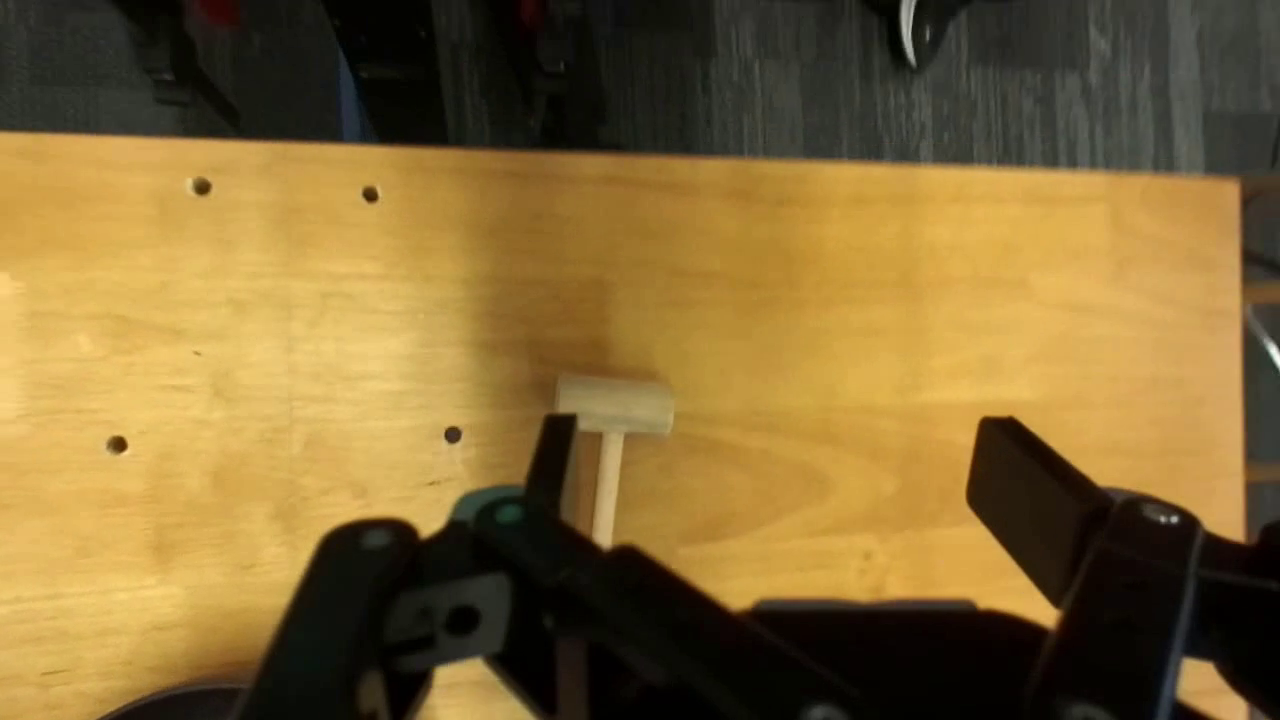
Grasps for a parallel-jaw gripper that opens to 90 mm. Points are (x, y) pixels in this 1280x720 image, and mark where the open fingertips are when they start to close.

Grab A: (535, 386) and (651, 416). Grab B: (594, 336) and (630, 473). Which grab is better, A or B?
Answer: B

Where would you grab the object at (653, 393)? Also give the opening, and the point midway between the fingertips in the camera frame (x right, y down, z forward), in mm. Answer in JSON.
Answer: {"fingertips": [[605, 447], [614, 359]], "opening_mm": 48, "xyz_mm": [-18, 22, 400]}

